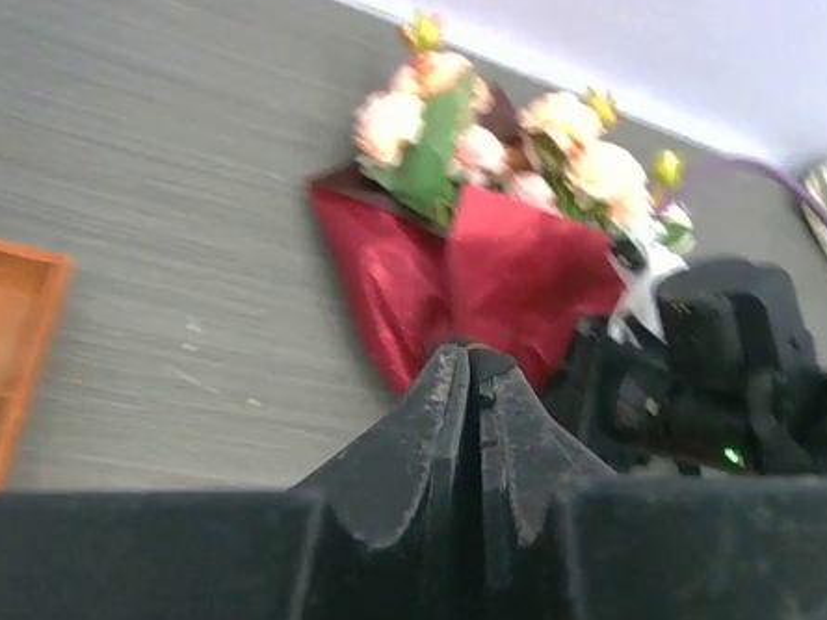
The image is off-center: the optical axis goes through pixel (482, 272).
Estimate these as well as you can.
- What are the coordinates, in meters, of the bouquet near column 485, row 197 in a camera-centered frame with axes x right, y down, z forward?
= [0.003, -0.054, 0.579]
